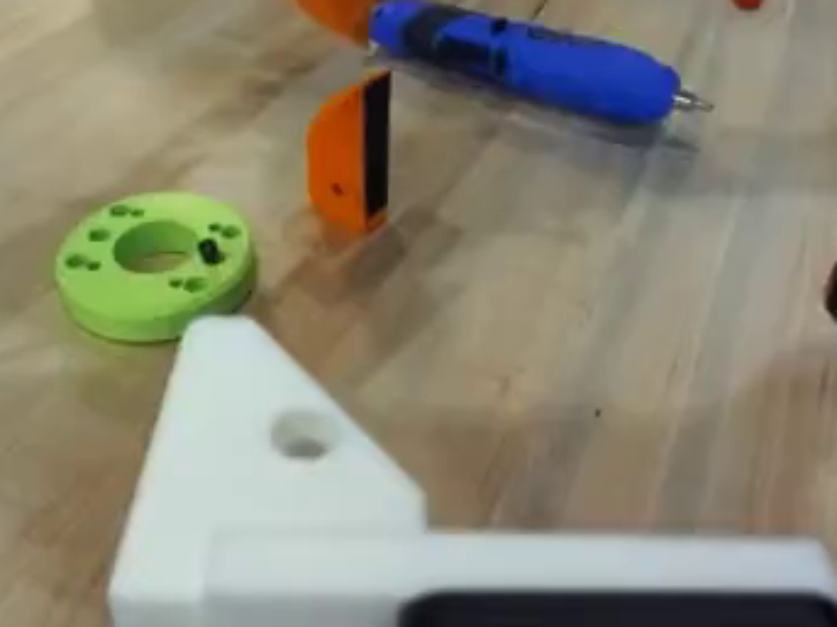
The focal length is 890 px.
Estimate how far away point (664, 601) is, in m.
0.098
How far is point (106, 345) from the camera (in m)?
0.385
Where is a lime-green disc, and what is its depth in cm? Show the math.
Pixel: (152, 264)
Edge pixels: (54, 267), (255, 267)
Apparent span = 255 - 54 = 201 px
Physical span ≈ 8.8 cm
Distance from the camera = focal length · physical span / apparent span = 890 · 8.8 / 201 = 39.0 cm
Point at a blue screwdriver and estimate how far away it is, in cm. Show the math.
Pixel: (591, 76)
Edge pixels: (532, 99), (549, 30)
Apparent span = √((549 - 532)² + (99 - 30)²) = 71 px
Physical span ≈ 4.3 cm
Distance from the camera = focal length · physical span / apparent span = 890 · 4.3 / 71 = 53.9 cm
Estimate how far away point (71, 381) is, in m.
0.368
